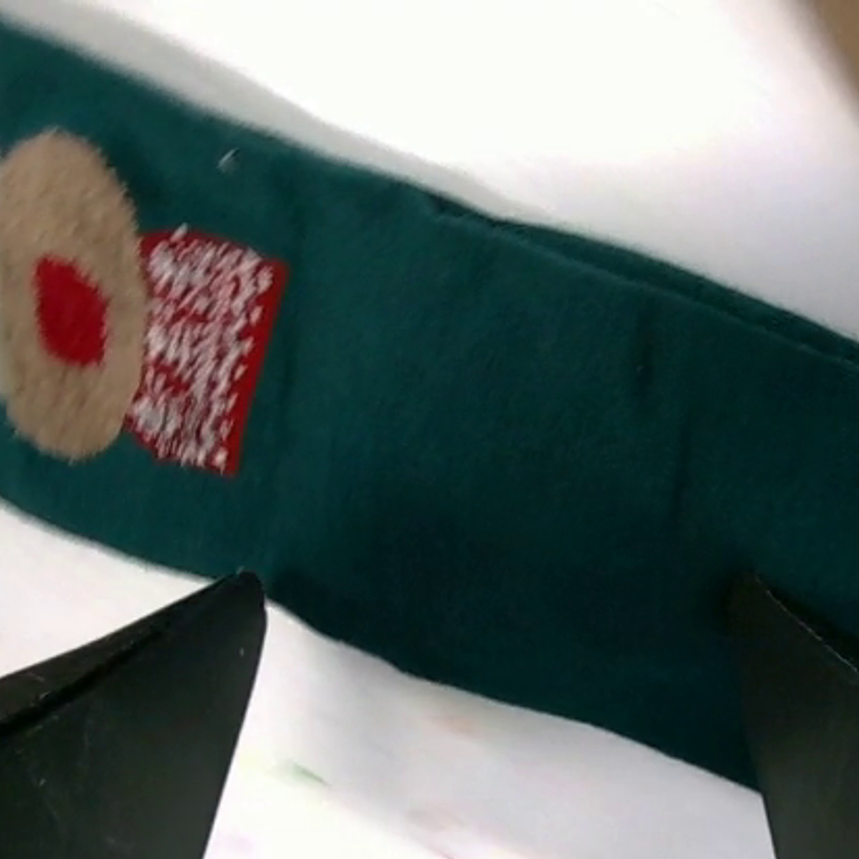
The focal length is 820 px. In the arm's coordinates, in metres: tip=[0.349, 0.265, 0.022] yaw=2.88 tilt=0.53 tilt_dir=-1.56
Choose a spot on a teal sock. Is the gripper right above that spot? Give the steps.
Teal sock: at (672, 518)
Going straight down, the gripper lands at: (495, 591)
Offset right in the image ≈ 0.032 m
Offset up in the image ≈ 0.016 m
Image right, in the arm's axes = (cos(yaw), sin(yaw)) = (cos(2.88), sin(2.88)) = (-0.966, 0.259)
Image up, in the arm's axes = (-sin(yaw), cos(yaw)) = (-0.259, -0.966)
Move = offset right × image right + offset up × image up = 0.032 × (-0.966, 0.259) + 0.016 × (-0.259, -0.966) = (-0.035, -0.007) m
Goal = tip + move = (0.349, 0.265) + (-0.035, -0.007) = (0.314, 0.258) m
Length of the move = √((-0.035)² + (-0.007)²) = 0.036 m
Lined up (within 0.02 m)? 0.036 ≥ 0.02, so no
